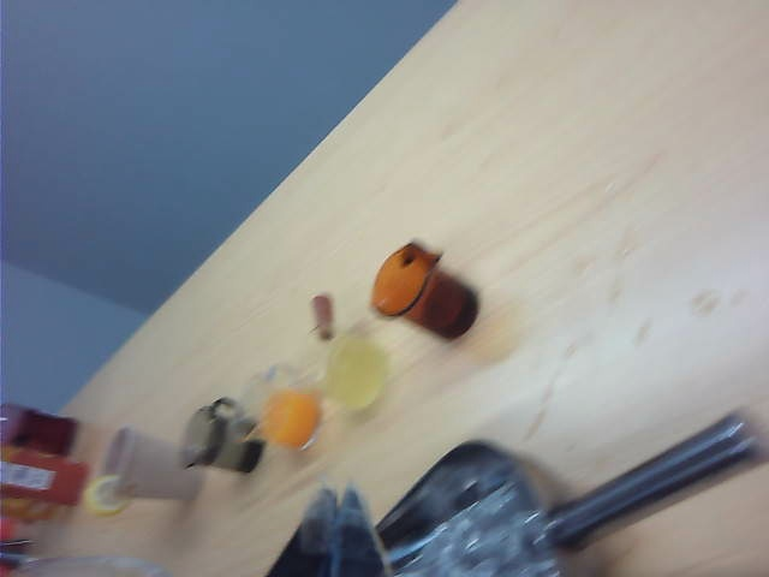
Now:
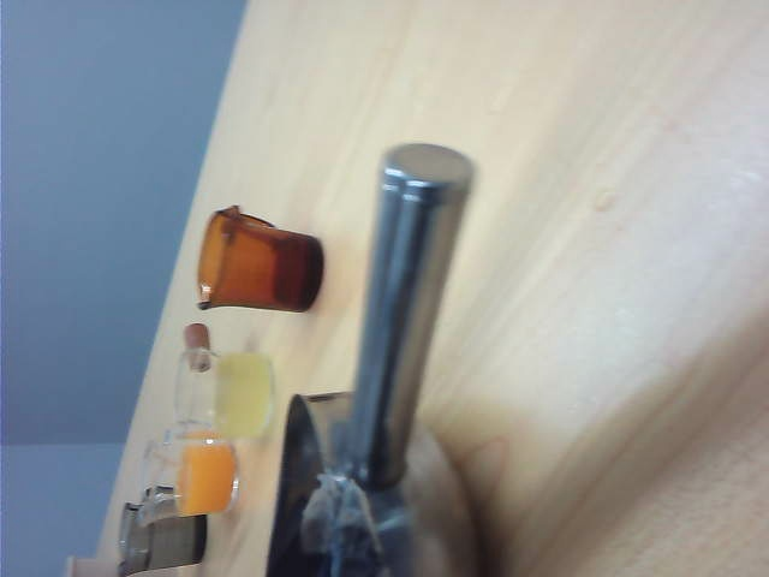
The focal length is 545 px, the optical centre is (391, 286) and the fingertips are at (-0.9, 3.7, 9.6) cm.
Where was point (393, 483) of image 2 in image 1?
[574, 550]
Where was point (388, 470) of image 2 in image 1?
[579, 543]
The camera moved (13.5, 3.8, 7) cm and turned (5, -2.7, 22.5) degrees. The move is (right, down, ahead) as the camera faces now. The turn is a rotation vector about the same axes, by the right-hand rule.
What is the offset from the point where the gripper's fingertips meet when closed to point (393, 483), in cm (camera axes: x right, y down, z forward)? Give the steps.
Match in image 1: (574, 550)
Lens distortion: small
Corrected for the turn = (574, 550) rotated by (-5, 2.7, -22.5) degrees = (714, 514)
Parallax in x = 714 - 393 = 321 px
Pixels from centre = 714 - 391 = 323 px
Depth = (focal length · move right - pixels from centre · move ahead) / parallax = (545 · 13.5 - 323 · 7) / 321 = (7357.5 - 2261) / 321 = 5096.5 / 321 = 15.9 cm
Right of the camera = (x - centre x) · depth / focal length = (393 - 391) · 15.9 / 545 = 0.1 cm
Down from the camera = (y - centre y) · depth / focal length = (483 - 286) · 15.9 / 545 = 5.7 cm
From the fingertips = (right, down, depth) - fingertips = (0.1, 5.7, 15.9) - (-0.9, 3.7, 9.6) = (1.0, 2.0, 6.3) cm
Between the fingers? no
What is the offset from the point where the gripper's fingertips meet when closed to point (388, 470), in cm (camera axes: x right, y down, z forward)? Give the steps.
Match in image 1: (579, 543)
Lens distortion: small
Corrected for the turn = (579, 543) rotated by (-5, 2.7, -22.5) degrees = (716, 505)
Parallax in x = 716 - 388 = 328 px
Pixels from centre = 716 - 391 = 325 px
Depth = (focal length · move right - pixels from centre · move ahead) / parallax = (545 · 13.5 - 325 · 7) / 328 = (7357.5 - 2275) / 328 = 5082.5 / 328 = 15.5 cm
Right of the camera = (x - centre x) · depth / focal length = (388 - 391) · 15.5 / 545 = -0.1 cm
Down from the camera = (y - centre y) · depth / focal length = (470 - 286) · 15.5 / 545 = 5.2 cm
From the fingertips = (right, down, depth) - fingertips = (-0.1, 5.2, 15.5) - (-0.9, 3.7, 9.6) = (0.8, 1.5, 5.9) cm
Between the fingers? no
